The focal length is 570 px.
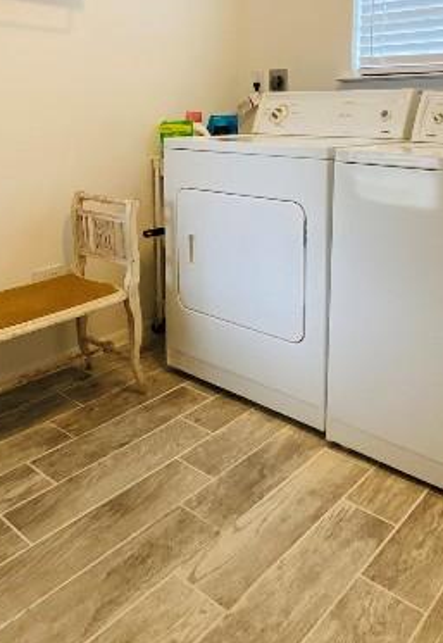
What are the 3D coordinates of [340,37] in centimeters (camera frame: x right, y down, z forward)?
(51, -123, 226)

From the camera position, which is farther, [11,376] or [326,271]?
[11,376]

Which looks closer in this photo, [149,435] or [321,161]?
[321,161]

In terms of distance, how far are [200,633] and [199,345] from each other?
1.06m

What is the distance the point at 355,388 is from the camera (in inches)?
68.1

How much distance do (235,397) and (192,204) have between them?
71cm

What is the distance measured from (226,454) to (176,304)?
641 millimetres

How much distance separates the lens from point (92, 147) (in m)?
2.25

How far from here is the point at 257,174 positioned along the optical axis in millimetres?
1776

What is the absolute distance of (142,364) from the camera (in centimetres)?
243

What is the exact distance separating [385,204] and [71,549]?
114 cm

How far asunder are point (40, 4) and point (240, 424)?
1.64m

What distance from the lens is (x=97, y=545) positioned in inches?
59.6

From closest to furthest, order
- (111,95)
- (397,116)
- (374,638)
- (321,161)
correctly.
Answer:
1. (374,638)
2. (321,161)
3. (397,116)
4. (111,95)

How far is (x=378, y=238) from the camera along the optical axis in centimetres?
153

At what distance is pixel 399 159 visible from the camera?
1424mm

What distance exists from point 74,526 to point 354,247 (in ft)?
3.31

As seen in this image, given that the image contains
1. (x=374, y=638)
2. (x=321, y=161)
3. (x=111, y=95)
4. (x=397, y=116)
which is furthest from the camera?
(x=111, y=95)

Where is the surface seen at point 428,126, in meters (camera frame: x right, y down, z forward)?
(0.70, -0.66, 1.82)

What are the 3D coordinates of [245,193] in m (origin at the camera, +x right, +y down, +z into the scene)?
(0.08, -0.42, 1.83)

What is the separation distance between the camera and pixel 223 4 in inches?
100

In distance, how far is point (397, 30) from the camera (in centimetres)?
211

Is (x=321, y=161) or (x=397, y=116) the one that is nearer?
(x=321, y=161)
